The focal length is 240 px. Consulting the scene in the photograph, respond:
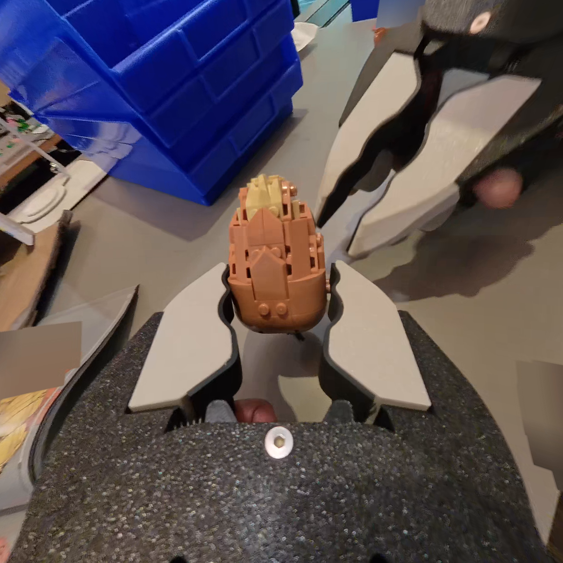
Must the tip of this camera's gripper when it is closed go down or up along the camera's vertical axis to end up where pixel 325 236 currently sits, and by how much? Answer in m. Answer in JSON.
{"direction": "up", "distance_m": 0.028}

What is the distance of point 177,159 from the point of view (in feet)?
0.695

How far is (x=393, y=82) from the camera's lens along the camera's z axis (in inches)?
4.69

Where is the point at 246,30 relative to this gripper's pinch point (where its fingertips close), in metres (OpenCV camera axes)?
(-0.031, -0.215, 0.067)

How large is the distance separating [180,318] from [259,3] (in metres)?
0.291

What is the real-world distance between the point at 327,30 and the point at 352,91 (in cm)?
46.1

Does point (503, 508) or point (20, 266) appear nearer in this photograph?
point (503, 508)

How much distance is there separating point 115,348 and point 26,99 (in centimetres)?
32.3

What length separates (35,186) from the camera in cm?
129.4

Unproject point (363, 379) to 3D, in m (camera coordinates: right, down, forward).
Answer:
(0.023, 0.028, 0.066)

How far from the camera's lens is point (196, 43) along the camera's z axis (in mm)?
184

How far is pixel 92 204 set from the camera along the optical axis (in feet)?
1.198

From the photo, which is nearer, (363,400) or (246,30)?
(363,400)

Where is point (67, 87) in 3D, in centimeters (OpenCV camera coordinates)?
(-17.8, -16.1, 19.6)

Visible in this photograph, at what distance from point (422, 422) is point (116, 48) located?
556mm

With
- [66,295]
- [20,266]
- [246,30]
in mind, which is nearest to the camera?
[246,30]

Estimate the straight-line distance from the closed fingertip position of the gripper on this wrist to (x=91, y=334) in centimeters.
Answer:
18.0

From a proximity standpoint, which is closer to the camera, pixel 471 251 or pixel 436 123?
pixel 436 123

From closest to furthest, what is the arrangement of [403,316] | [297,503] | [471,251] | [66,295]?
[297,503]
[403,316]
[471,251]
[66,295]

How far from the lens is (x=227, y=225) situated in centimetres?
24.5

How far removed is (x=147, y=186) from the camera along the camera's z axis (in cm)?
33.1

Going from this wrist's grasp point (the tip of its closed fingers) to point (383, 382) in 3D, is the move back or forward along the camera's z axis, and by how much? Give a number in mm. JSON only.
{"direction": "back", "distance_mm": 79}

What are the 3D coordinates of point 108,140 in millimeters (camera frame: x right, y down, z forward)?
(-183, -149, 249)

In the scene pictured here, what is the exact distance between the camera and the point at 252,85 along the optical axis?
0.243 metres

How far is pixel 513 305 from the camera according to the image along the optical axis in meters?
0.135

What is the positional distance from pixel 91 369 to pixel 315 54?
1.779ft

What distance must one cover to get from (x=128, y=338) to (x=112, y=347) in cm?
1.7
